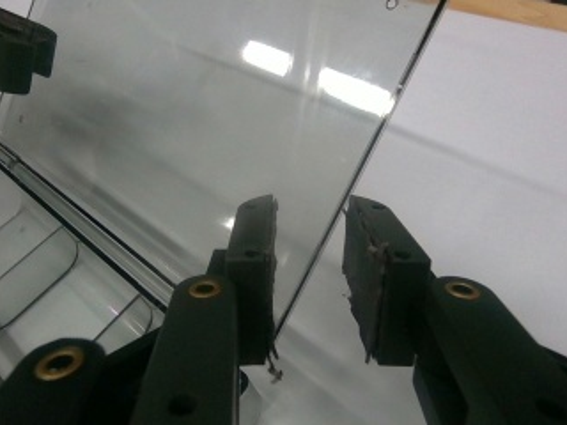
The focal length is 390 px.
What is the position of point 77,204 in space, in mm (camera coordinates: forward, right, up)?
(215, -118, 5)

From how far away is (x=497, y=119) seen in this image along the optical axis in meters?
0.220

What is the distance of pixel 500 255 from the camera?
0.172 m

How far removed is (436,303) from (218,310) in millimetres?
38

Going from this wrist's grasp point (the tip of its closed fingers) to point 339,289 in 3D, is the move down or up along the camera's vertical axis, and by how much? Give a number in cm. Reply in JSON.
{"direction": "down", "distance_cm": 2.5}

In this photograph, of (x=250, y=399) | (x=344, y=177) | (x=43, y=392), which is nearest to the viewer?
(x=43, y=392)

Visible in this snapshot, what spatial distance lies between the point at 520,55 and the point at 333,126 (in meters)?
0.139

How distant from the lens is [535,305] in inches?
6.20

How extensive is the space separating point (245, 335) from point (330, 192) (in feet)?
0.424

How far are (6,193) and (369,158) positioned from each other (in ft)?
0.712

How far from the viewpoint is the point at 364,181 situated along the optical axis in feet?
0.669

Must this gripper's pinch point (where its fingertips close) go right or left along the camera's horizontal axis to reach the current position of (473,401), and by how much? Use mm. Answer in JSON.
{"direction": "right", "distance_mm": 20}

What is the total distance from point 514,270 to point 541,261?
0.042 ft

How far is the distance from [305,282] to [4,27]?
17.9 centimetres

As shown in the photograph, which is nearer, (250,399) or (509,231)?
(250,399)

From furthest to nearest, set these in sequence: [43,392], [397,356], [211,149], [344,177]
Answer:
[211,149] > [344,177] > [397,356] > [43,392]

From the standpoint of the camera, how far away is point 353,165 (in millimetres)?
205

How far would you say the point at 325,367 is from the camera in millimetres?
151

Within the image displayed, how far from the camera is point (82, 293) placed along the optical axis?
179 millimetres

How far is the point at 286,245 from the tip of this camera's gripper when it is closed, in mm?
67

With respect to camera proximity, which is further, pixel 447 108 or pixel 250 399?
pixel 447 108

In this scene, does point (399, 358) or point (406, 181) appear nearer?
point (399, 358)

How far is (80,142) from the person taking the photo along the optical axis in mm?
240

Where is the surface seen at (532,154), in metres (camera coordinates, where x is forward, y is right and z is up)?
(0.203, 0.129, 0.030)

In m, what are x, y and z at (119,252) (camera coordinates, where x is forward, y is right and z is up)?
(0.192, -0.083, -0.020)

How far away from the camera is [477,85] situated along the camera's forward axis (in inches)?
9.43

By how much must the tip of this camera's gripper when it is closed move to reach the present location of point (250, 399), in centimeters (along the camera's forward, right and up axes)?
(3.4, -1.8, -6.3)
